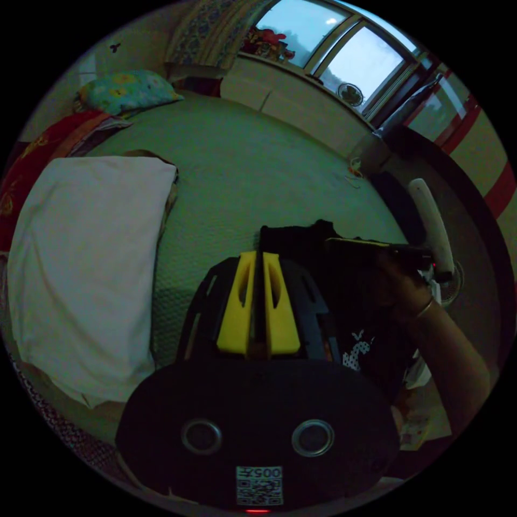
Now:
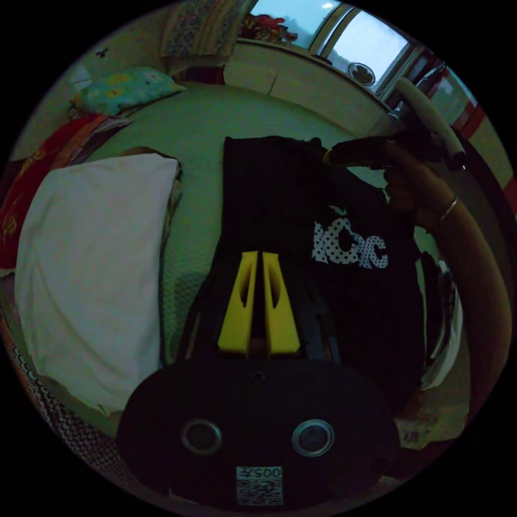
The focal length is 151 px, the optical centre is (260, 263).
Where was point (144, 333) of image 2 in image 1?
[137, 320]
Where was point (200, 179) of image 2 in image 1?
[194, 185]
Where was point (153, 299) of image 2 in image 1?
[148, 288]
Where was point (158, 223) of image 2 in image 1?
[157, 220]
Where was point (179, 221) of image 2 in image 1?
[174, 221]
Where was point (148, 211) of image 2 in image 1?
[148, 208]
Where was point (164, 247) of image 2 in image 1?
[159, 244]
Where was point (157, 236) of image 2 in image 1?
[155, 231]
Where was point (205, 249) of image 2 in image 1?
[197, 247]
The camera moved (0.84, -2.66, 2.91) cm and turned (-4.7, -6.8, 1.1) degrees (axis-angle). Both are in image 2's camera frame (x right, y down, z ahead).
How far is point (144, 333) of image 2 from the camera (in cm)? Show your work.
Match in image 1: (137, 320)
Lens distortion: too large to triangulate
Depth by eye ≈ 15.3 cm
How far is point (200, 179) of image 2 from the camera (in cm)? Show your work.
Match in image 1: (194, 185)
Lens distortion: too large to triangulate
Depth by eye ≈ 30.3 cm
